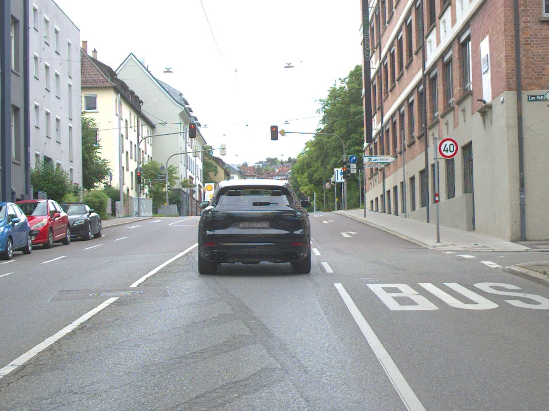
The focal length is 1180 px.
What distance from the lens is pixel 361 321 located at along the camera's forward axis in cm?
1336

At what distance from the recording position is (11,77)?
46.3m

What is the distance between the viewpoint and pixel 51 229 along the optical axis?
3451 cm

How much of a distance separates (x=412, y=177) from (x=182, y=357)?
1914 inches

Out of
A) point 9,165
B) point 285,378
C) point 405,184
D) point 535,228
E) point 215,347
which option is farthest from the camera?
point 405,184

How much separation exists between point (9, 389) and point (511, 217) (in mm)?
25177

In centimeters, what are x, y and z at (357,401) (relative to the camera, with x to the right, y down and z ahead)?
(59, 139, 840)

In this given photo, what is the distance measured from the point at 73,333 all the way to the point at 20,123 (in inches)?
1420

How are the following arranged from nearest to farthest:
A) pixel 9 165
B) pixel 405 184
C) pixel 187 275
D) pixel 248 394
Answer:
1. pixel 248 394
2. pixel 187 275
3. pixel 9 165
4. pixel 405 184

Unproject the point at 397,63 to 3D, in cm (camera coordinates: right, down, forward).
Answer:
(700, -810, 6705)

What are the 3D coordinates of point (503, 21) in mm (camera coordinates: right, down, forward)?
(6453, -5149, 33039)

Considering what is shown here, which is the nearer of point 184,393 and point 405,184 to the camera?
point 184,393

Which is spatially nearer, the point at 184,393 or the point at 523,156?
the point at 184,393

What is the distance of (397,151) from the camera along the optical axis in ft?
199

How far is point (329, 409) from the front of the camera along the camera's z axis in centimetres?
812

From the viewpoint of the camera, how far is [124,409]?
811 cm

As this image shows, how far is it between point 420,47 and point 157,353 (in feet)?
151

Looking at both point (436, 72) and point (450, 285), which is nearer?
point (450, 285)

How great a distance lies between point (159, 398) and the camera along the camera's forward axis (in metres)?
8.56

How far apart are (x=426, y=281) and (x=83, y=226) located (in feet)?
75.8

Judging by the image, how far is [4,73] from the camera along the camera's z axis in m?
45.3

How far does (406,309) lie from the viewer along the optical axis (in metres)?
14.6

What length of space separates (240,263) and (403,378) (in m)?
10.9
